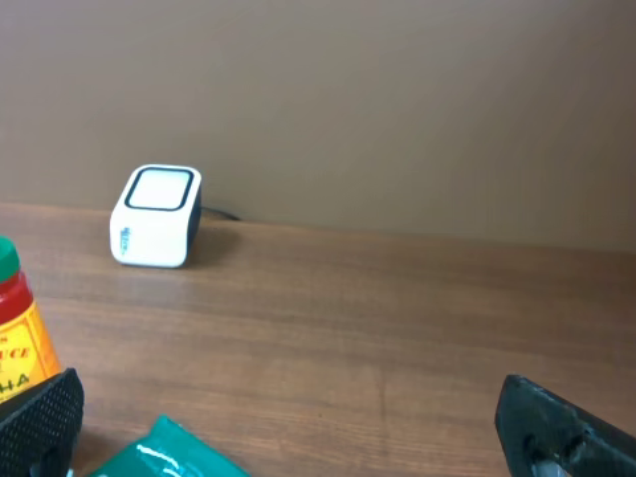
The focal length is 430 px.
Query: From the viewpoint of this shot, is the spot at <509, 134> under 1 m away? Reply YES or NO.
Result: YES
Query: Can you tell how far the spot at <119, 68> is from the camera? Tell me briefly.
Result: Its depth is about 0.546 m.
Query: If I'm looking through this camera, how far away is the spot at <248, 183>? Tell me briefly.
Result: About 0.618 m.
